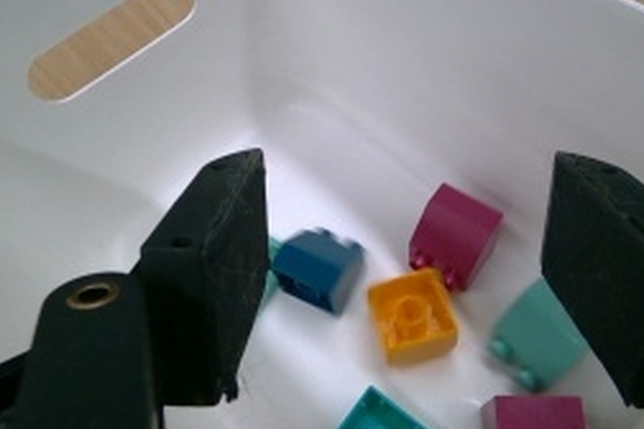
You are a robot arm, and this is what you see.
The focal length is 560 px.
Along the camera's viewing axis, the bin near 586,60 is 17.4 centimeters out.
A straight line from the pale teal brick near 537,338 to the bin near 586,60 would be 11.9 centimeters long.
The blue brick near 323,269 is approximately 3.9 centimeters in width.
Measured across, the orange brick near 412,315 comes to 3.4 centimeters.
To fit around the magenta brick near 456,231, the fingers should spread 3.4 centimeters.
